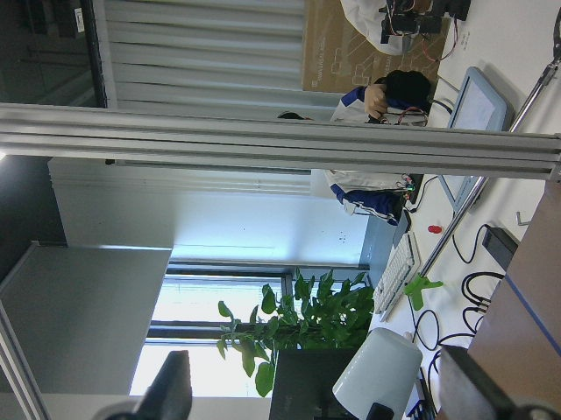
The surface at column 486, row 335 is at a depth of 30.4 inches.
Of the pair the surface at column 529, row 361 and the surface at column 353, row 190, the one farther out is the surface at column 353, row 190.
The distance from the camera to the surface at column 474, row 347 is 32.0 inches.
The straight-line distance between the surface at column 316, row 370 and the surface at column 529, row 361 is 23.0 inches.
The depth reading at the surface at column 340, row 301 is 123.3 inches.
